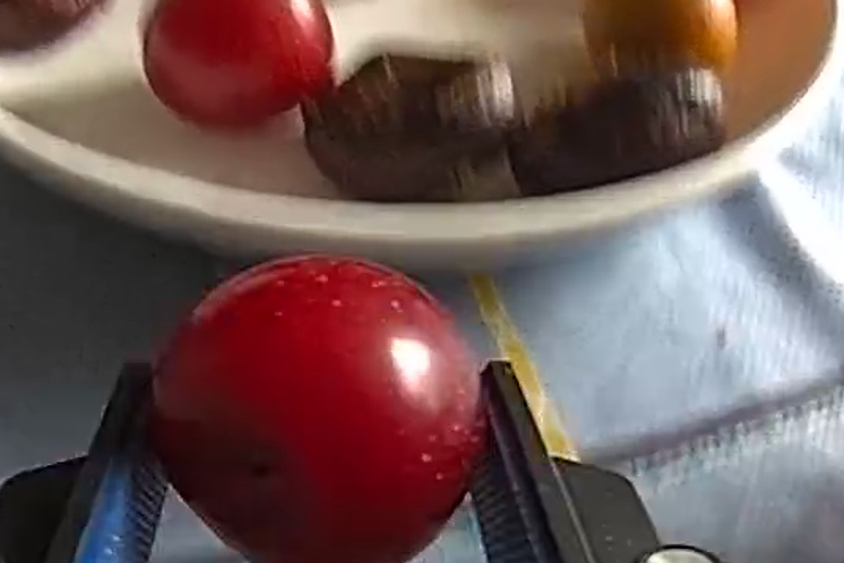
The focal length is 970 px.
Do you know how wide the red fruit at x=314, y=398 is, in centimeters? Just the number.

3.6

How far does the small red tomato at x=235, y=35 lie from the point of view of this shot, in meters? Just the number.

0.192

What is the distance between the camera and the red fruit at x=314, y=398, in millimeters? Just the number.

96

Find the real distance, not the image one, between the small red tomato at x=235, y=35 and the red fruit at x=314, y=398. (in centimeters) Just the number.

10.9

